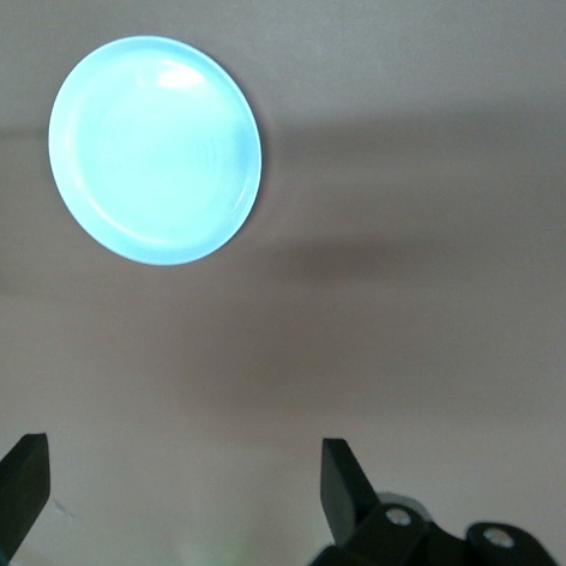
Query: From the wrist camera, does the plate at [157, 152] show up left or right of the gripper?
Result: left
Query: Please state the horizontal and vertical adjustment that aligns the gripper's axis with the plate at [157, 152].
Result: 4.0 cm to the left, 14.0 cm up
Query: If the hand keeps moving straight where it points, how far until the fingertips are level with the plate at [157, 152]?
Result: 25.0 cm
